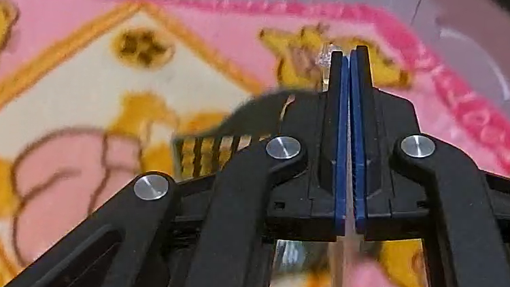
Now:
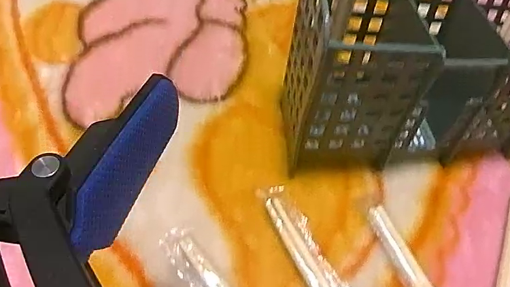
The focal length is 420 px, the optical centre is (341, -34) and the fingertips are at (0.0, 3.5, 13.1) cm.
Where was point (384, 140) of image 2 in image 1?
[264, 262]
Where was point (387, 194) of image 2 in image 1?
out of view
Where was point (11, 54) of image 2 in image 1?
out of view
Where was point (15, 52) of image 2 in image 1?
out of view
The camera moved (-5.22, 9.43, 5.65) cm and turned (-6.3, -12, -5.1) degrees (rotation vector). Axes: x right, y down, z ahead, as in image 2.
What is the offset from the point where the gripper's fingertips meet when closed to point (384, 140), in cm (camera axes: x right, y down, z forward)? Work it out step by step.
Match in image 1: (264, 262)
Lens distortion: too large to triangulate
Depth by eye ≈ 23.9 cm
Right of the camera ≈ 2.6 cm
Down from the camera ≈ 10.6 cm
Offset = (right, down, depth) − fingertips = (2.6, 10.6, 23.9) − (0.0, 3.5, 13.1) = (2.6, 7.1, 10.8) cm
Between the fingers? no
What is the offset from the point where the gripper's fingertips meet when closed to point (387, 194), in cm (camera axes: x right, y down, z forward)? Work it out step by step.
Match in image 1: out of view, so can't triangulate
Depth by eye ≈ 23.5 cm
Right of the camera ≈ 2.8 cm
Down from the camera ≈ 14.3 cm
Offset = (right, down, depth) − fingertips = (2.8, 14.3, 23.5) − (0.0, 3.5, 13.1) = (2.8, 10.8, 10.4) cm
Between the fingers? no
